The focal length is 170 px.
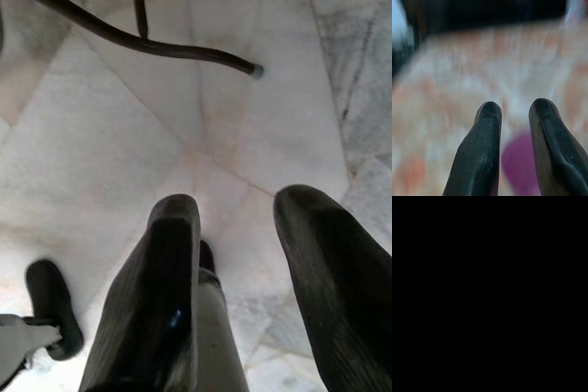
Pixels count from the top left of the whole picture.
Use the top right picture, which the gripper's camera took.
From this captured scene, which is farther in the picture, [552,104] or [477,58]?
[477,58]

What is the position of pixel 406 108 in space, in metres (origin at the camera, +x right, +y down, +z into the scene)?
(-0.194, 0.025, 0.403)

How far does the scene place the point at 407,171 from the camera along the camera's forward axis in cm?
26.4

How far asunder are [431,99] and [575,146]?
397 millimetres

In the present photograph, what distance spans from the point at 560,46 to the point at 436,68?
1.380 ft

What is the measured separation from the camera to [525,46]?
589 millimetres

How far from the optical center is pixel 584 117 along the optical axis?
285mm

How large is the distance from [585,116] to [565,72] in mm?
160

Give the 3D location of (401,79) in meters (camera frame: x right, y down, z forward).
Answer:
(-0.271, -0.056, 0.535)

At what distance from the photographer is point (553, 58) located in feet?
1.586

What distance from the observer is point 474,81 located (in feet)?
1.467

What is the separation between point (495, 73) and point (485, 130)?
0.403 metres

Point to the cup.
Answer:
(519, 164)

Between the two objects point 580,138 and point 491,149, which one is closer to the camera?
point 491,149

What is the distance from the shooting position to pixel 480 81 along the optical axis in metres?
0.442

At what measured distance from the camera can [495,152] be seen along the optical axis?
6.1 cm

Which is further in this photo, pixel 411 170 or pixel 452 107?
pixel 452 107

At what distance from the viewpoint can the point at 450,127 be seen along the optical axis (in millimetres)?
324
